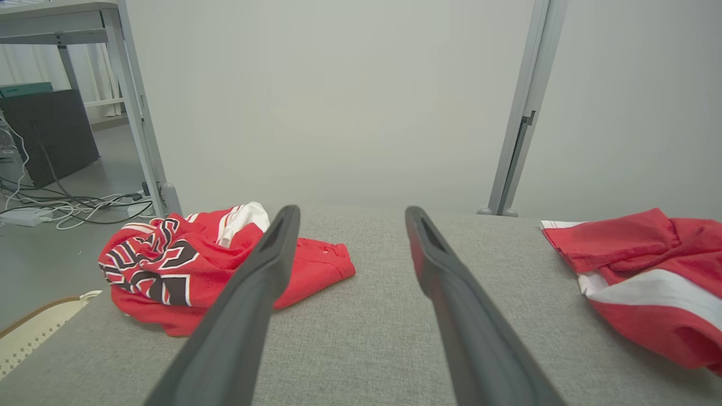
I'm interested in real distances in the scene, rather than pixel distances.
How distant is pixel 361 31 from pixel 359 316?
1.993ft

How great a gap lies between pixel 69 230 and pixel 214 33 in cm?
100.5

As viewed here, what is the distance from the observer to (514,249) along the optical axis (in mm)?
355

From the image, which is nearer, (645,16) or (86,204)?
(645,16)

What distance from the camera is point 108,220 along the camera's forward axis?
3.564 feet

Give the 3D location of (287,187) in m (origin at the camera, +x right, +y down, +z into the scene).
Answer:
(-0.209, -0.031, 0.811)

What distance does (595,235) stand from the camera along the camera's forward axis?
1.059ft

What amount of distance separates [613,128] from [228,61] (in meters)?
0.951

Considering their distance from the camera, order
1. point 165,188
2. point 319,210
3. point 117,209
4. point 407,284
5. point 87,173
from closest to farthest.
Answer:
point 407,284
point 319,210
point 165,188
point 117,209
point 87,173

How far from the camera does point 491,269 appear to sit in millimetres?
316

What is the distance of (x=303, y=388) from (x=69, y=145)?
2079mm

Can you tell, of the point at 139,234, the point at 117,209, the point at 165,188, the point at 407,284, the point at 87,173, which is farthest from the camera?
the point at 87,173

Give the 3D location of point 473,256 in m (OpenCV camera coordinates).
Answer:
(0.142, 0.073, 0.339)

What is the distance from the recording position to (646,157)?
0.637 meters

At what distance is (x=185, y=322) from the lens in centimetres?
23.7

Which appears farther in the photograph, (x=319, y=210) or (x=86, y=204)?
(x=86, y=204)

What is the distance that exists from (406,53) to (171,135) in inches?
27.34

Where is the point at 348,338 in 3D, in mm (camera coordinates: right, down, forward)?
(-9, 121, 238)

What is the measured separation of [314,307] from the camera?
0.876 ft

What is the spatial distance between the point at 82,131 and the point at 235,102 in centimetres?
154.9

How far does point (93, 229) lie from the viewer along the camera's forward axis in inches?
40.55

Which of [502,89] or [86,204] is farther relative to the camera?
[86,204]

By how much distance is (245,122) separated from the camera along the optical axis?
743 millimetres
